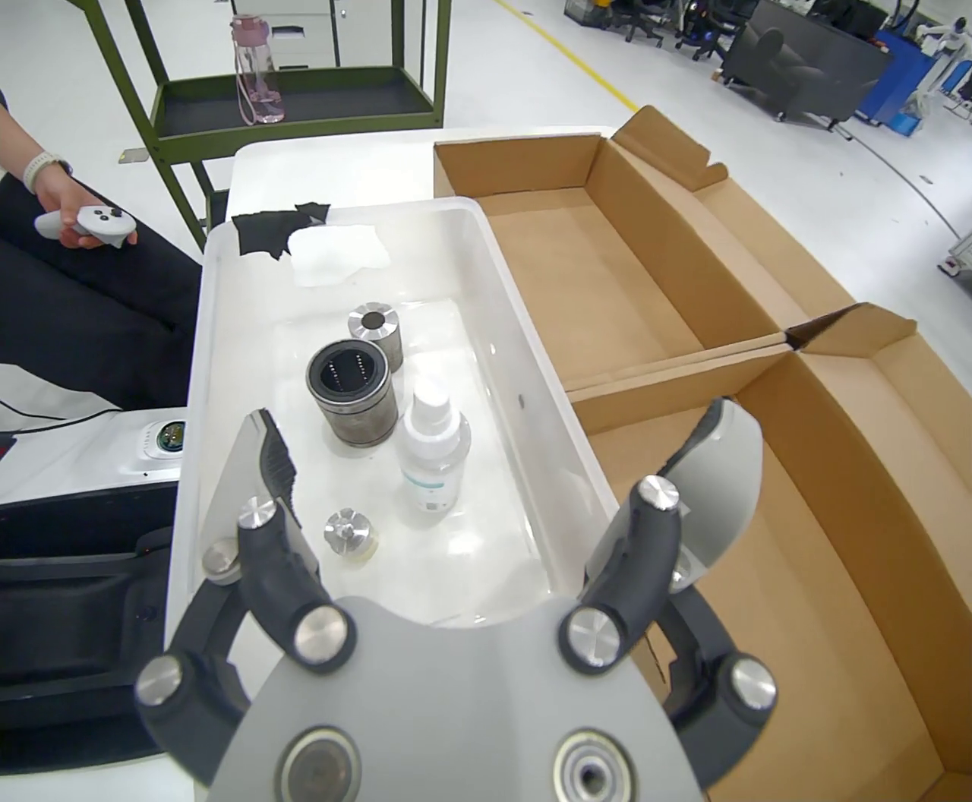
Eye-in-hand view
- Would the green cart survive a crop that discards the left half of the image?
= no
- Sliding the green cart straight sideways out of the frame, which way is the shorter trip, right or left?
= left
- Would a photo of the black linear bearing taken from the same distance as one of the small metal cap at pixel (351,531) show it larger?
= yes
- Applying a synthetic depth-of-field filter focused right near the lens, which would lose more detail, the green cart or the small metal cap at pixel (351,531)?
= the green cart
